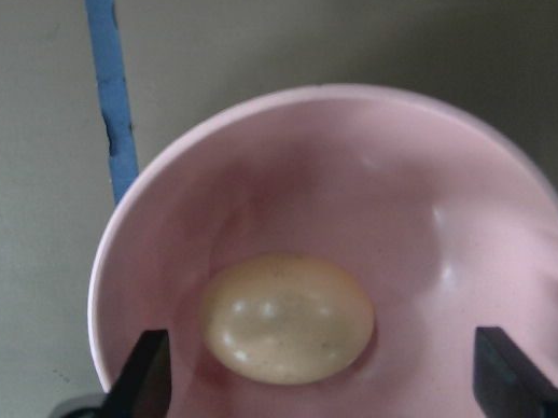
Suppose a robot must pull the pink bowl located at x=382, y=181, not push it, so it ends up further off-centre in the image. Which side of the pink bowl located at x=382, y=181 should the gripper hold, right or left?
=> right
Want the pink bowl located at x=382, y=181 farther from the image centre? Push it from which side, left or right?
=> left
